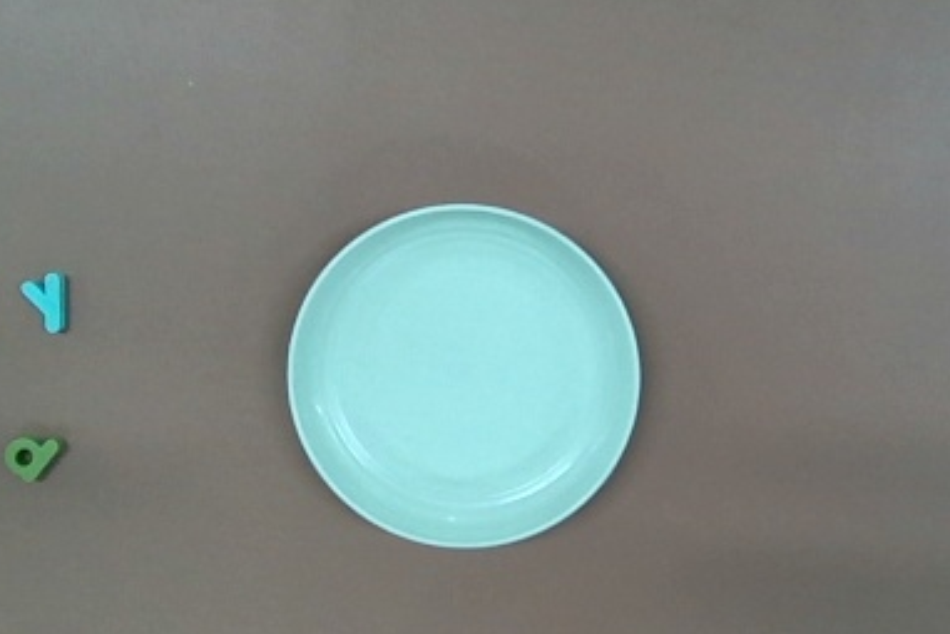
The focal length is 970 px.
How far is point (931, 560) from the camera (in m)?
0.58
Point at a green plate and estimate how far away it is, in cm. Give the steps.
Position in the image: (461, 379)
Endpoints: (287, 376), (640, 376)
Size in the image = 640 - 287 = 353 px
Actual size ≈ 19.9 cm
Distance = focal length * actual size / size in the image = 970 * 19.9 / 353 = 54.7 cm
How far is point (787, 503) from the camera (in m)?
0.58
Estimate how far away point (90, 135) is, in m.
0.54
